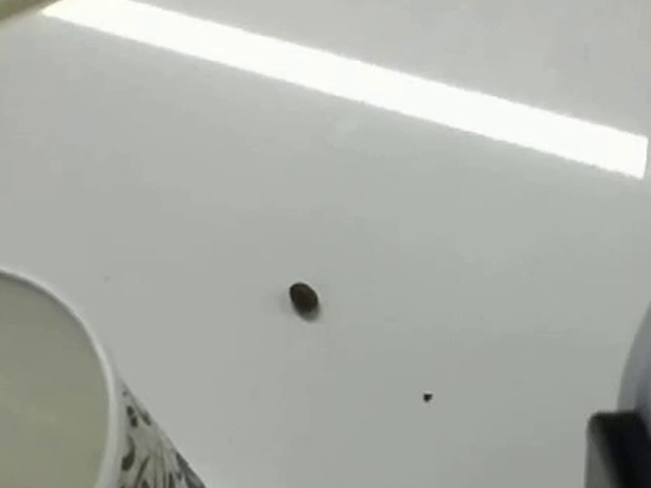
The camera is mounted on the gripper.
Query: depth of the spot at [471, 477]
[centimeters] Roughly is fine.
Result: 32 centimeters
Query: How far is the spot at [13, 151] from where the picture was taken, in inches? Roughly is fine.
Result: 17 inches
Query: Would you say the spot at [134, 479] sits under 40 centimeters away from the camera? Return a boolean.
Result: True
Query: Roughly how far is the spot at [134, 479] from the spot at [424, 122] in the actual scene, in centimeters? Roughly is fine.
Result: 19 centimeters
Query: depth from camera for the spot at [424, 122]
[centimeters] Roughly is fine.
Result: 38 centimeters
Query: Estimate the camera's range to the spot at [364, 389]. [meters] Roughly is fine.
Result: 0.34 meters
